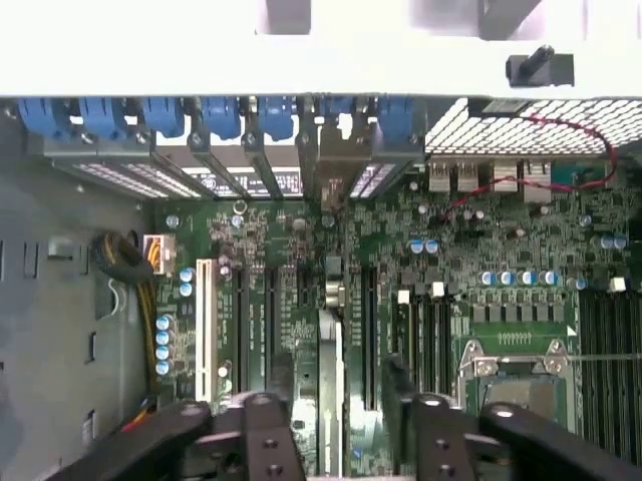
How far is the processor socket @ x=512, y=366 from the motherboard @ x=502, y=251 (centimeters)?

Approx. 7.5 cm.

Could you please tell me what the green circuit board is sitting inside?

A metal computer case

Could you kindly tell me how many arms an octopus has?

An octopus has eight arms.

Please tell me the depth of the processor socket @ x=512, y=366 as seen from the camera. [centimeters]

Approx. 25.3 cm.

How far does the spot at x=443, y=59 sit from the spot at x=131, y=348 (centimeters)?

Approx. 22.2 cm.

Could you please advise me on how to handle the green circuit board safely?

Ground yourself against static first and hold the board only by its edges.

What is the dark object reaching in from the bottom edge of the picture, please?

A black robot gripper

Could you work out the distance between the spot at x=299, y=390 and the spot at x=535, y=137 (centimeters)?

Approx. 19.7 cm.

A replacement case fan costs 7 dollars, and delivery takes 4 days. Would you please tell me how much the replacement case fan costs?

7 dollars

